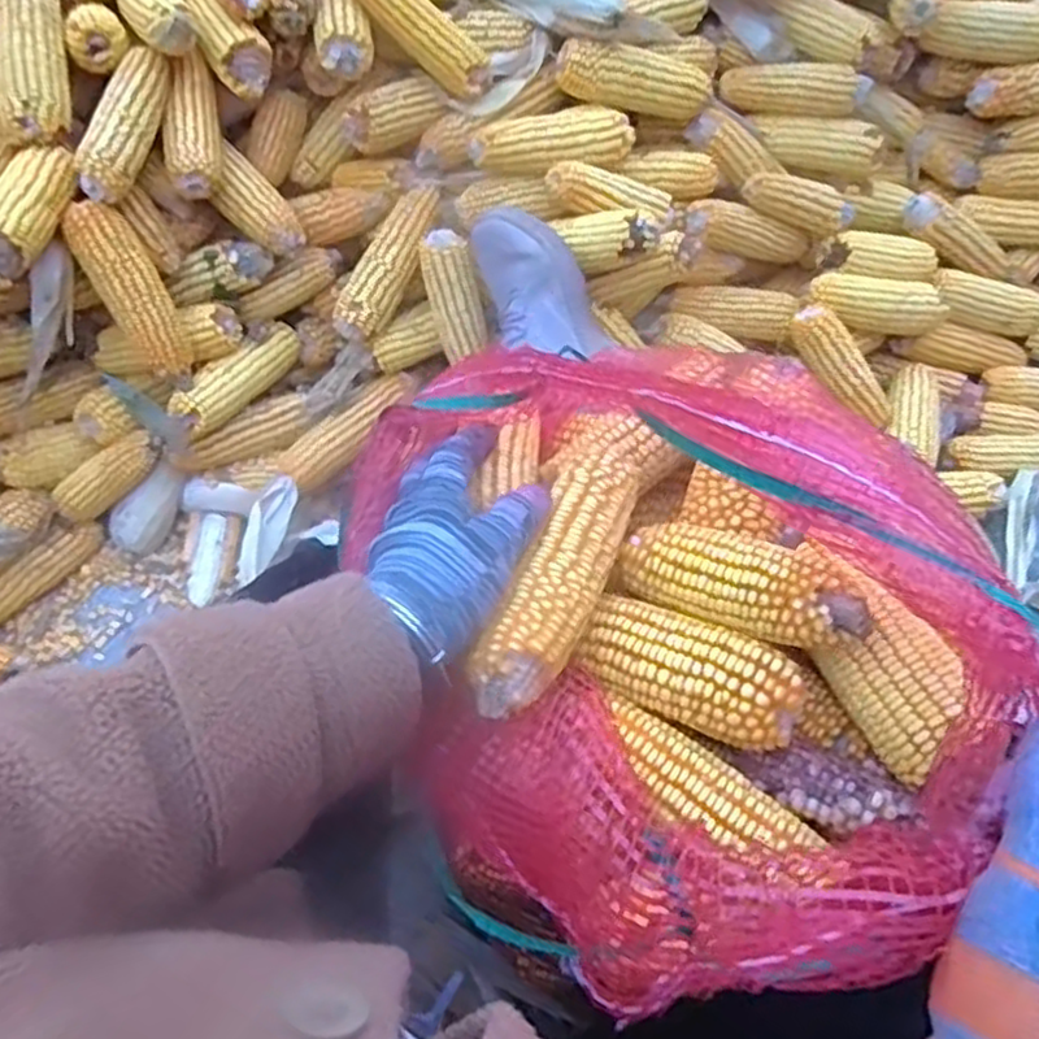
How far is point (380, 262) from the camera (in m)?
0.841
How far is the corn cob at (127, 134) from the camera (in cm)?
74.3
